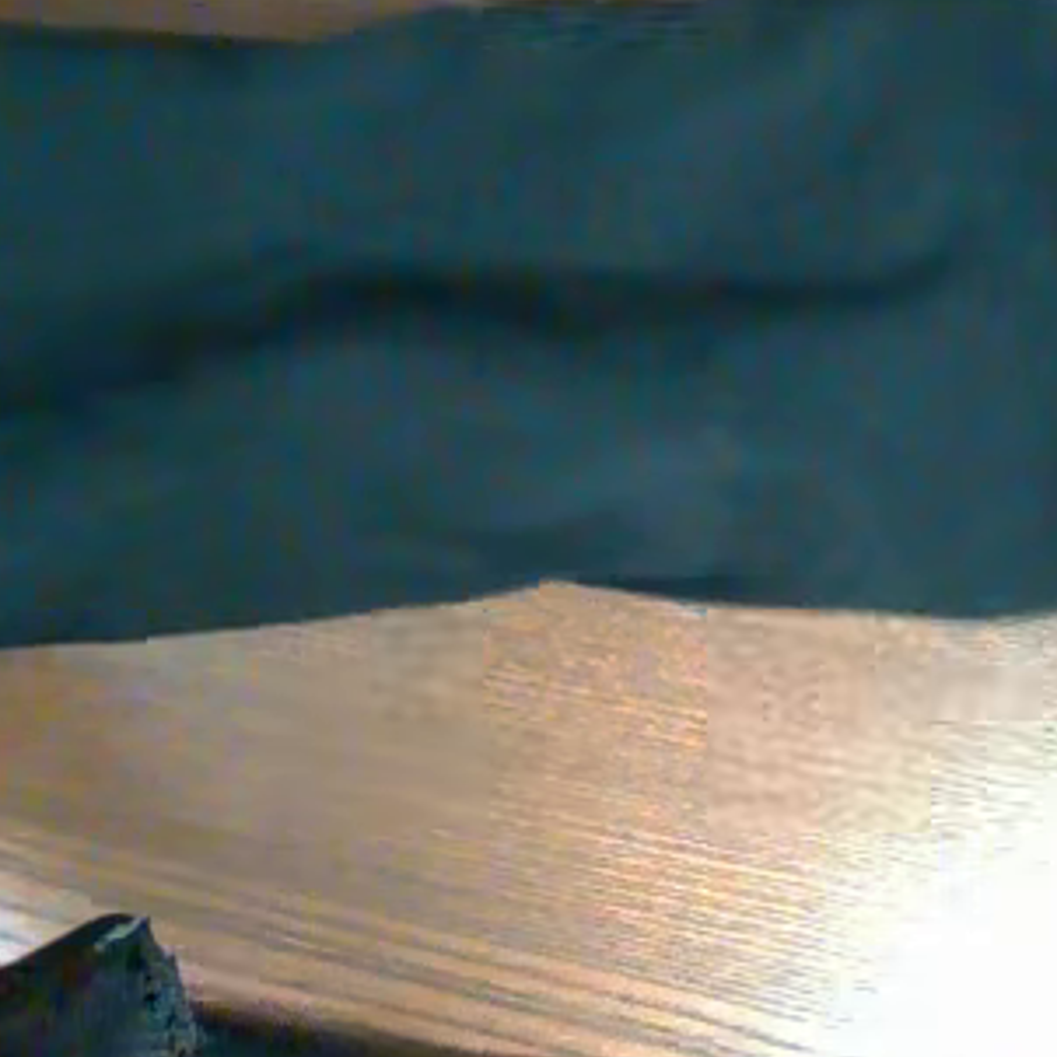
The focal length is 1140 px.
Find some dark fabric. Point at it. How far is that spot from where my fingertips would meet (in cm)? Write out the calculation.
Where the fingertips would meet: pixel (694, 981), depth ≈ 9.5 cm
Dark fabric: pixel (127, 337), depth ≈ 27.5 cm
Forward = object depth - fingertip depth = 27.5 - 9.5 = 18.0 cm
Right of the fingertips ≈ -13.8 cm
Down from the fingertips ≈ -9.0 cm
Straight-line distance = √(forward² + right² + down²) = √(18.0² + (-13.8)² + (-9.0)²) = 24.4 cm
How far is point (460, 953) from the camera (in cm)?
30.9
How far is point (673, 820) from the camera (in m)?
0.298
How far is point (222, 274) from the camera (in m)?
0.271
